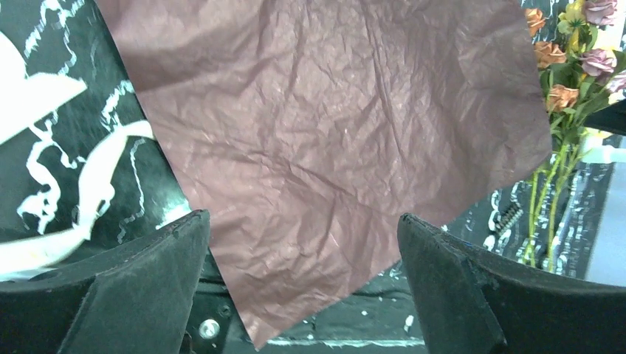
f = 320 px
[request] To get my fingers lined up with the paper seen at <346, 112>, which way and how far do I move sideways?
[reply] 49 mm to the right
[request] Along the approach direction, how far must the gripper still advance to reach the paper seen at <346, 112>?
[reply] 226 mm
